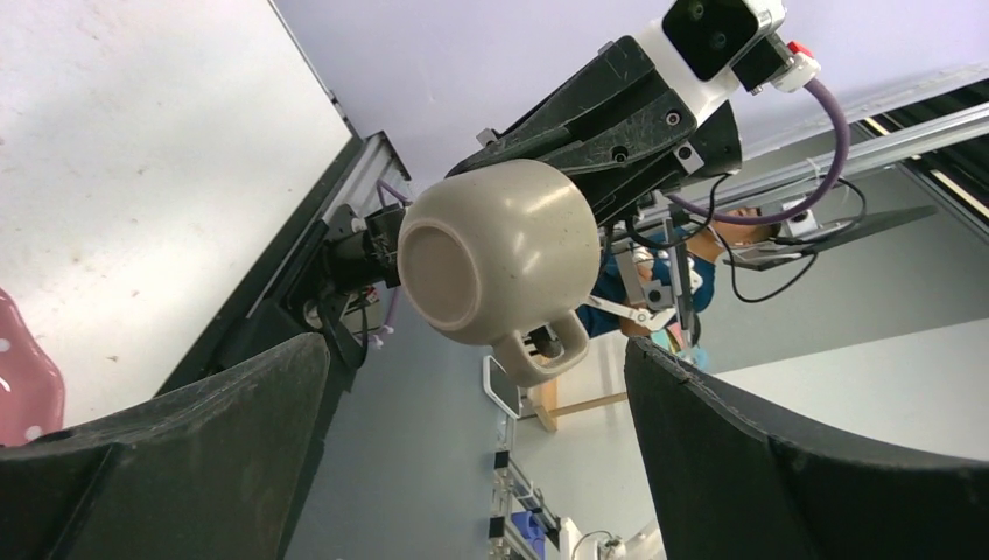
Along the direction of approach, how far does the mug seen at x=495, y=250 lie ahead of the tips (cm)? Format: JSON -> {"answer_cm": 2.6}
